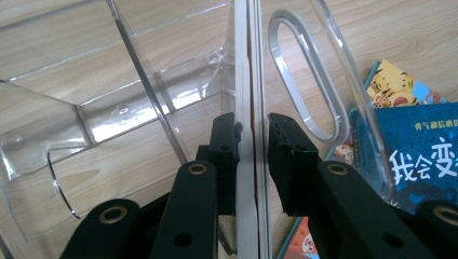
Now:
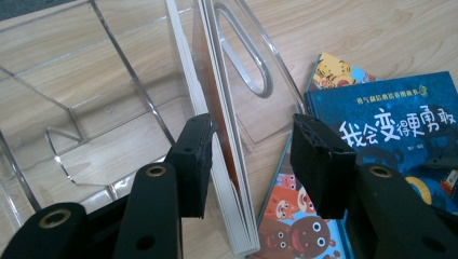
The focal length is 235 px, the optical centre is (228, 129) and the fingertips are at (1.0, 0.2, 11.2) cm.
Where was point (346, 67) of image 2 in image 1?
[408, 81]
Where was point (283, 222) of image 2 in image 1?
[309, 257]
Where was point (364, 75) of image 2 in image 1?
[428, 92]
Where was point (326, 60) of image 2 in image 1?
[386, 71]
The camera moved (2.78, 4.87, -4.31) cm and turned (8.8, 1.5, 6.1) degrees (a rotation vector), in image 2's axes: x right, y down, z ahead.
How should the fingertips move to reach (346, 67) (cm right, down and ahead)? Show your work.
In image 1: (408, 81)
Lens distortion: small
Corrected for the turn = (408, 81) rotated by (-8.8, -1.5, -6.1) degrees = (390, 101)
Disparity in x = 390 - 346 = 44 px
Pixels from centre = 390 - 228 = 162 px
Depth = (focal length × move right - pixels from centre × move ahead) / disparity = (235 × 2.78 - 162 × (-4.31)) / 44 = (653.3 - (-698.22)) / 44 = 1351.52 / 44 = 30.7 cm
Right of the camera = (x - centre x) × depth / focal length = (346 - 228) × 30.7 / 235 = 15.4 cm
Down from the camera = (y - centre y) × depth / focal length = (67 - 129) × 30.7 / 235 = -8.1 cm
From the fingertips = (right, down, depth) - fingertips = (15.4, -8.1, 30.7) - (1.0, 0.2, 11.2) = (14.4, -8.3, 19.5) cm
Between the fingers? no
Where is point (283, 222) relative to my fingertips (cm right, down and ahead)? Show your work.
In image 1: (309, 257)
Lens distortion: small
Corrected for the turn = (309, 257) rotated by (-8.8, -1.5, -6.1) degrees = (326, 296)
Disparity in y = 296 - 222 = 74 px
Pixels from centre = 296 - 129 = 167 px
Depth = (focal length × move down - pixels from centre × move ahead) / disparity = (235 × 4.87 - 167 × (-4.31)) / 74 = (1144.45 - (-719.77)) / 74 = 1864.22 / 74 = 25.2 cm
Right of the camera = (x - centre x) × depth / focal length = (283 - 228) × 25.2 / 235 = 5.9 cm
Down from the camera = (y - centre y) × depth / focal length = (222 - 129) × 25.2 / 235 = 10.0 cm
From the fingertips = (right, down, depth) - fingertips = (5.9, 10.0, 25.2) - (1.0, 0.2, 11.2) = (4.9, 9.8, 14.0) cm
Between the fingers? no
